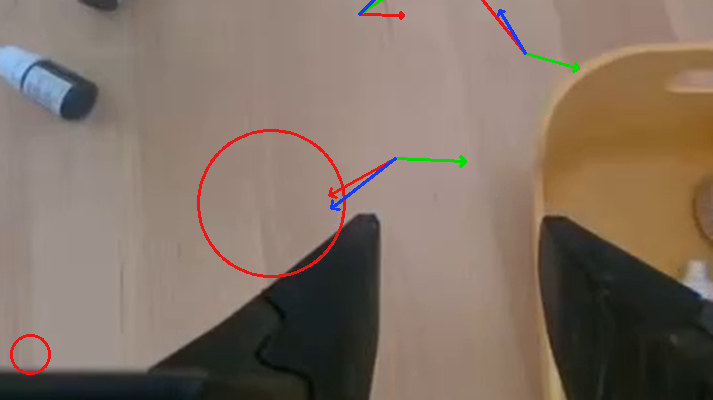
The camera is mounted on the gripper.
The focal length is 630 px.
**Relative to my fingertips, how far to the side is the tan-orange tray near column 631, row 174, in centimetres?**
8.6 centimeters to the right

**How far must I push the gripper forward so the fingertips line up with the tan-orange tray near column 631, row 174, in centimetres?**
About 14.2 centimeters

